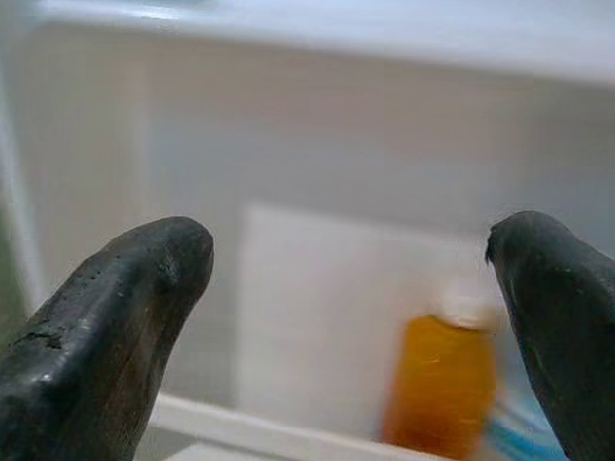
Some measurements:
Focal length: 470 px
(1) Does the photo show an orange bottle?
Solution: yes
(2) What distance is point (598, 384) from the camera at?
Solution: 6.7 centimeters
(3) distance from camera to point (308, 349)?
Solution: 30.8 centimeters
